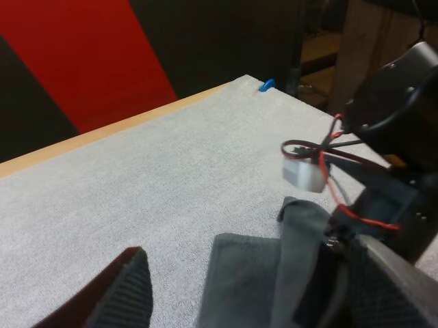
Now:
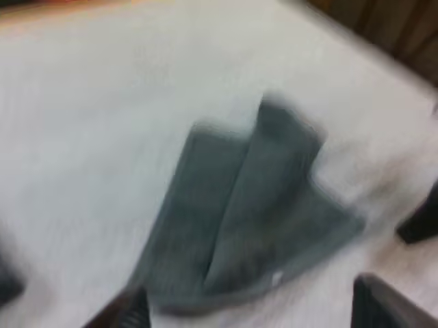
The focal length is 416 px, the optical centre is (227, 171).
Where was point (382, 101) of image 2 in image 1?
hidden
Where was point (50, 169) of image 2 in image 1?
out of view
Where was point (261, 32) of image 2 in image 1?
[269, 173]
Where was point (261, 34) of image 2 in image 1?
[269, 175]
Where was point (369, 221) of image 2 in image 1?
out of view
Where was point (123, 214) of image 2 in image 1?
out of view
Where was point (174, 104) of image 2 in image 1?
[198, 254]
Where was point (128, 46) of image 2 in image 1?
[151, 205]
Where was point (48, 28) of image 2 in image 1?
[80, 200]
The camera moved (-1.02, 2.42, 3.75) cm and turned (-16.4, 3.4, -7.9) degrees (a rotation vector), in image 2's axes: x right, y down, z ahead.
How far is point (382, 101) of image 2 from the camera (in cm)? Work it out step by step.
Match in image 1: hidden, so can't triangulate
Depth ~ 57.8 cm
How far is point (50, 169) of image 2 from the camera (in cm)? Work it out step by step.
Match in image 1: out of view, so can't triangulate
Depth ~ 42.5 cm
